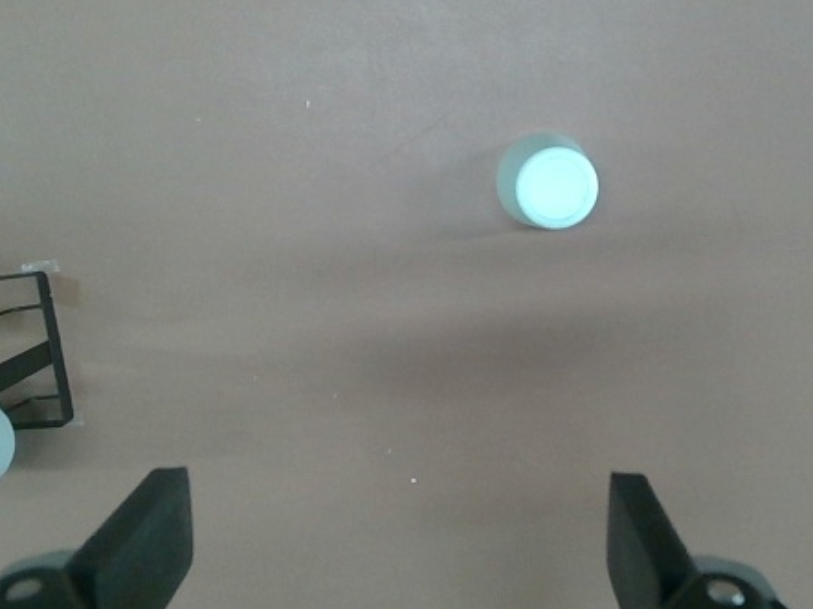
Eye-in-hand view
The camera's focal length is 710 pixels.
Q1. Is the light blue cup @ column 545, row 178 beyond where the jaws end up after a 50 cm advance along their pointing direction?
A1. Nope.

Q2. For alignment with the light blue cup @ column 545, row 178, is a rightward move of the end effector required?
A2. Yep.

Q3. How much should the hand move up or down, in its own frame, to line up with the light blue cup @ column 545, row 178 (centimeters)? Just the number. Count up as positive.
A3. 5.9

